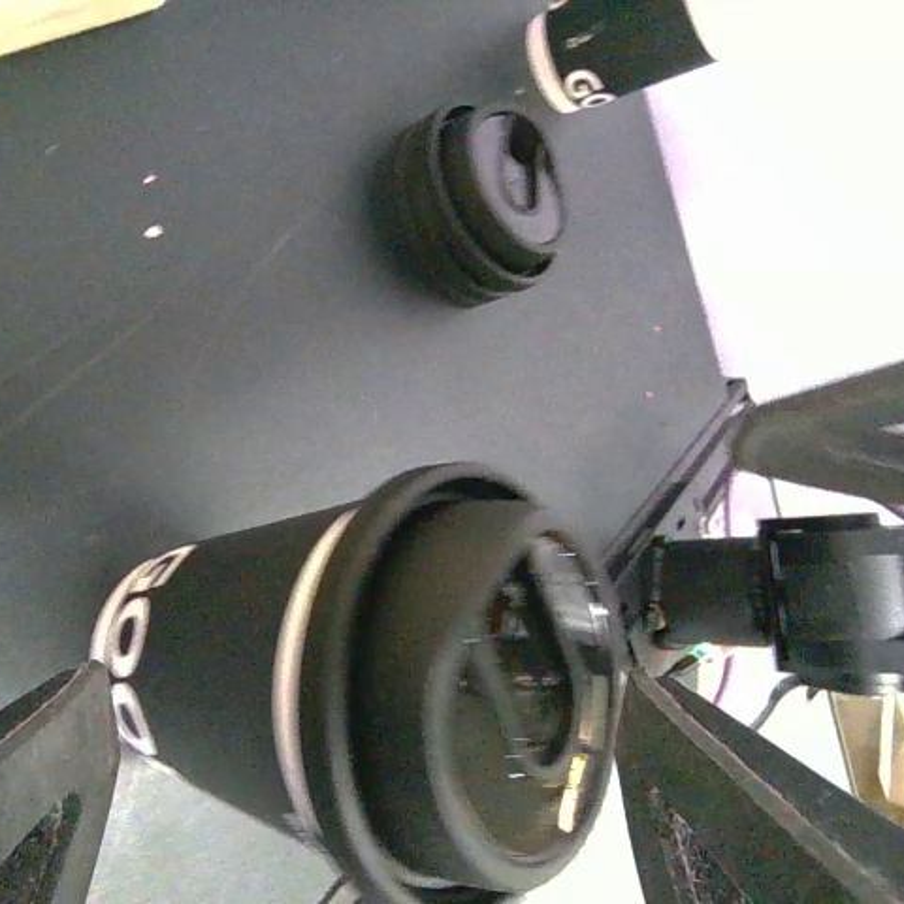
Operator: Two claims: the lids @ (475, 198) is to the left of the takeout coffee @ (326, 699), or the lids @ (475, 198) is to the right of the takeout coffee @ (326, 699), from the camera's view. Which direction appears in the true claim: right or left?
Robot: right
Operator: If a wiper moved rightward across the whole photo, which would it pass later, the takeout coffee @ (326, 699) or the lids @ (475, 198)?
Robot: the lids
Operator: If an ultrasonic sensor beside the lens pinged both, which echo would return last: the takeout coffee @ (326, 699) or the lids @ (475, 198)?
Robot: the lids
